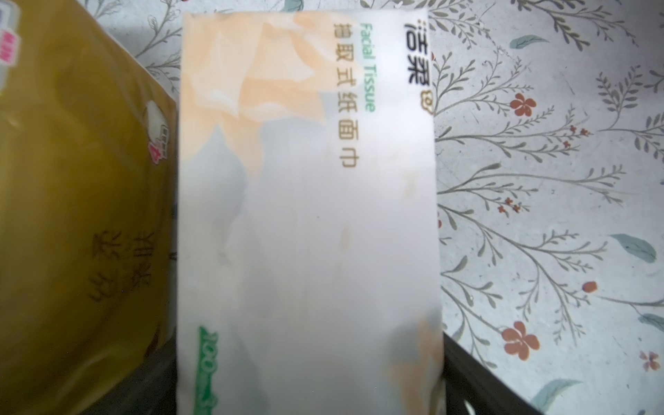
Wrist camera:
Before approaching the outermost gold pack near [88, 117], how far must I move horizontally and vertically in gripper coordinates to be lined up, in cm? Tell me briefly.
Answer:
It's 7.1 centimeters left and 7.8 centimeters up.
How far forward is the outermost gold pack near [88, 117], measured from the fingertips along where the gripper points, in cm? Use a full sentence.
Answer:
Depth-wise, along the approach, the outermost gold pack near [88, 117] lies in front of the fingers by 1.5 centimeters.
